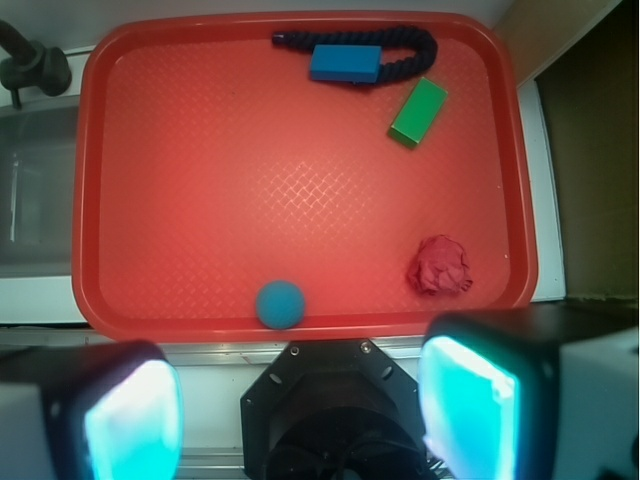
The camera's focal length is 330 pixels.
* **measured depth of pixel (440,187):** 29.3 centimeters.
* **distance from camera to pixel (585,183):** 26.8 centimeters.
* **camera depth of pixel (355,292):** 28.4 centimeters.
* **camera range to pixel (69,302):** 29.4 centimeters.
